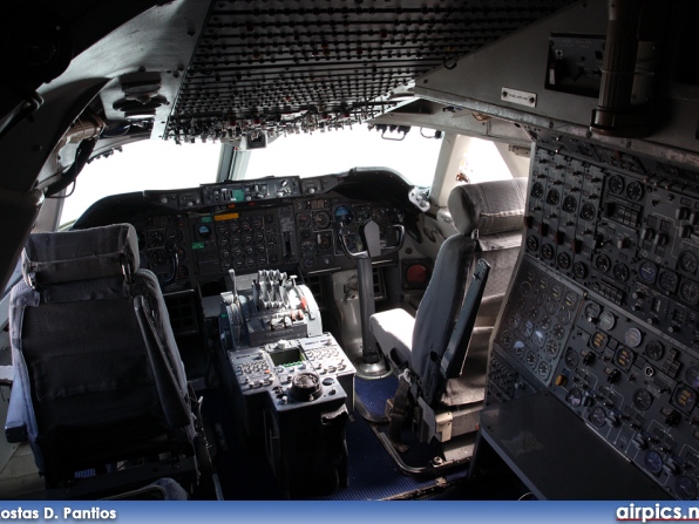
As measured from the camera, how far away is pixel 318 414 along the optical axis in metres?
3.27

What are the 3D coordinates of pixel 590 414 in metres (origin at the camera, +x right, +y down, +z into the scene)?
(1.01, 0.64, 2.56)

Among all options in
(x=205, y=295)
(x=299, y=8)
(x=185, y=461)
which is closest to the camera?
(x=299, y=8)

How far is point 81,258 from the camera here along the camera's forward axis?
262 cm

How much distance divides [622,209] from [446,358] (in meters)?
1.19

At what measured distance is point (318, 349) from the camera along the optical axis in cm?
393

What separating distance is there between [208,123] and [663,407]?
7.90 feet

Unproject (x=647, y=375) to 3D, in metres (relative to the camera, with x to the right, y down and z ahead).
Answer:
(1.12, 0.43, 2.28)

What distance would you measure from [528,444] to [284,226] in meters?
3.18

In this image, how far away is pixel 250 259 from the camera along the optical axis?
515 centimetres

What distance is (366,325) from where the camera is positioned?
16.2 ft

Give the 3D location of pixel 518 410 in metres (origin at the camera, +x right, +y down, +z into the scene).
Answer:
(0.74, 0.65, 2.68)

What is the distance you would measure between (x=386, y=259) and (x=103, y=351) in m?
3.01

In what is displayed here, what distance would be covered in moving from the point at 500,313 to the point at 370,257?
1.85 m

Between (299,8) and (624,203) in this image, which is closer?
(299,8)

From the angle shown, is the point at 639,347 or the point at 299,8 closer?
the point at 299,8

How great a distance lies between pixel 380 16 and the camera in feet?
5.73

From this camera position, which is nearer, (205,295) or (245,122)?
(245,122)

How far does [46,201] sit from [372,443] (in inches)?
108

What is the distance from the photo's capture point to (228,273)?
5.05 m

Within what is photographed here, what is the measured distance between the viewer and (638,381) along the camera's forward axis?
233 cm

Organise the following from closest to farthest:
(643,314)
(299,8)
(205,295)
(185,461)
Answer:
(299,8), (643,314), (185,461), (205,295)

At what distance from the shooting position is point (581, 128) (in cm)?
196
